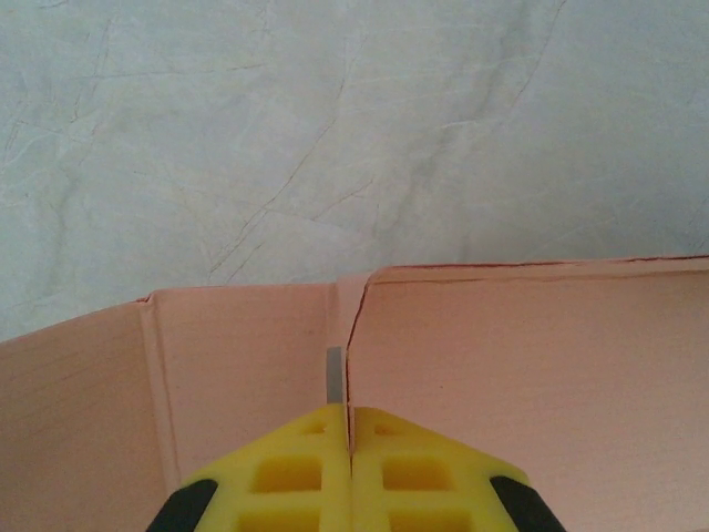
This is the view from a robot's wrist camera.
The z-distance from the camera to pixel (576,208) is 174 mm.
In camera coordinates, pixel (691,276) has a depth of 164 mm.
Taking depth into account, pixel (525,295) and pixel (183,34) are 158 mm apart.
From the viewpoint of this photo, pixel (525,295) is 152 mm away.
